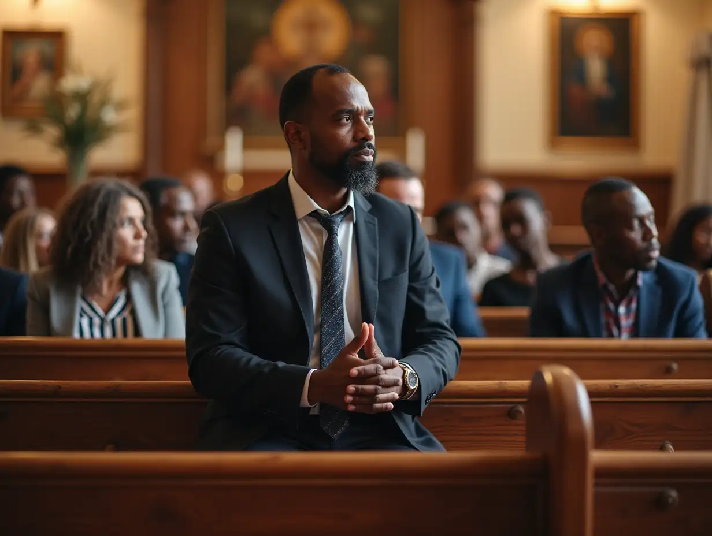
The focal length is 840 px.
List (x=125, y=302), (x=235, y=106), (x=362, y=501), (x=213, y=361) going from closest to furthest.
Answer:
(x=362, y=501) → (x=213, y=361) → (x=125, y=302) → (x=235, y=106)

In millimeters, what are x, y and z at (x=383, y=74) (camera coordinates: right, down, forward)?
(320, -2251, 9828)

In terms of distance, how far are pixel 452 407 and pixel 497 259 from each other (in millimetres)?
4092

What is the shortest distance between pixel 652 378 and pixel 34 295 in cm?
259

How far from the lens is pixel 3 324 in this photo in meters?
3.87

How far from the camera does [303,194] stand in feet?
8.69

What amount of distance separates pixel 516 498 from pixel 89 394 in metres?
1.37

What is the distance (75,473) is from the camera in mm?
1659

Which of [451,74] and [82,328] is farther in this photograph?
[451,74]

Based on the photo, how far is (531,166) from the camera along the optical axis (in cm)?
986

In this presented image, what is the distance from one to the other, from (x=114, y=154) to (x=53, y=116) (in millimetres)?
1169

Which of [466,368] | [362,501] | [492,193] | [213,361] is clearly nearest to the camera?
[362,501]

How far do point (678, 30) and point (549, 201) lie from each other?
2.51 meters

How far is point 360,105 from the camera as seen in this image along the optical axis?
8.35ft

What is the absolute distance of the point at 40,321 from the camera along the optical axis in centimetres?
365

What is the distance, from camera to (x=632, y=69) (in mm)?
9859

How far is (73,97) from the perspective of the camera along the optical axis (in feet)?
28.9

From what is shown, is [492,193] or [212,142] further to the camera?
[212,142]

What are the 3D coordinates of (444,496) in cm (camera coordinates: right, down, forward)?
(18, 47, 174)

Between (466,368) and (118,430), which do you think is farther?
(466,368)

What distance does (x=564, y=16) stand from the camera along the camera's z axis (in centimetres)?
984

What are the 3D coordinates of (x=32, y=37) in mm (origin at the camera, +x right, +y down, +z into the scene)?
(-3751, -2667, 9773)

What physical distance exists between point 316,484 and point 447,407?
1.02 m
